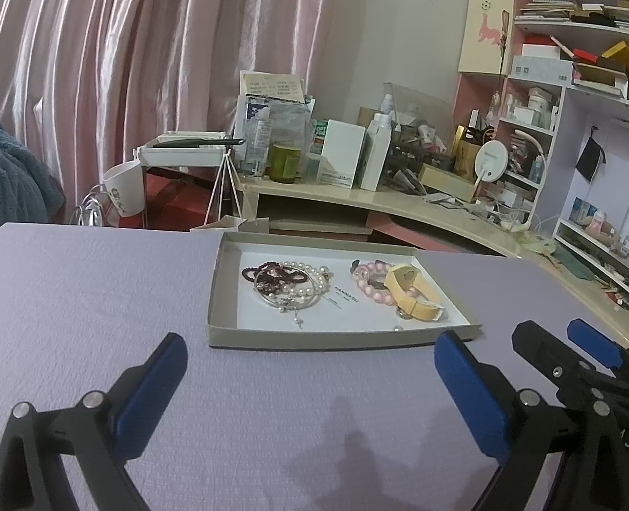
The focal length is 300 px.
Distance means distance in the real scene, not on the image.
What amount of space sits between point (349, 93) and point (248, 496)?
1206 millimetres

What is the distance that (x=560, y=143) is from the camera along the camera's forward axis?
2.358 feet

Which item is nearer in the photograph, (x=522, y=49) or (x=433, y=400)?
(x=433, y=400)

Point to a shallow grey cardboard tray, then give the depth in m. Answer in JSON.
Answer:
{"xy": [233, 340], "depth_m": 0.246}

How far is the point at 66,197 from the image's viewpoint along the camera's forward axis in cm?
83.2

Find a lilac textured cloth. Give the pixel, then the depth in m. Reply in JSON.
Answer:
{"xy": [68, 285], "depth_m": 0.263}

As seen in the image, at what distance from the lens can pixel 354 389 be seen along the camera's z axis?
0.779 feet

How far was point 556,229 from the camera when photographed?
77.9cm

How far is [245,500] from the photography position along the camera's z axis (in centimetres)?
13.8

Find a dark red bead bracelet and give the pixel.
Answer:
(266,275)

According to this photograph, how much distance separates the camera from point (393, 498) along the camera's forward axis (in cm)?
15.1

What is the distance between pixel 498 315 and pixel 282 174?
60.5 centimetres

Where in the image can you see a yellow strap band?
(410,290)

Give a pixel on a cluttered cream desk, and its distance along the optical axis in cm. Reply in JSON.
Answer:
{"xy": [362, 193], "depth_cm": 86.0}

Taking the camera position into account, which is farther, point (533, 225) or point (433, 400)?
point (533, 225)

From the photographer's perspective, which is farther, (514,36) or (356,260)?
(514,36)

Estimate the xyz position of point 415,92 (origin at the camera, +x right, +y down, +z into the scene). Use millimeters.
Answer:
(419, -672, 1069)

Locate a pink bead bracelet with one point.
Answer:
(370,278)

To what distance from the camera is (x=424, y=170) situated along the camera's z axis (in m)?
1.00

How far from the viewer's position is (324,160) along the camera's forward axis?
32.77 inches

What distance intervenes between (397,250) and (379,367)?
23.5 cm

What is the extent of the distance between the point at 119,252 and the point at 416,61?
1269mm

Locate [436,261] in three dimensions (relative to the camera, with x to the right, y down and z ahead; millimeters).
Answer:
(216, 11, 502)
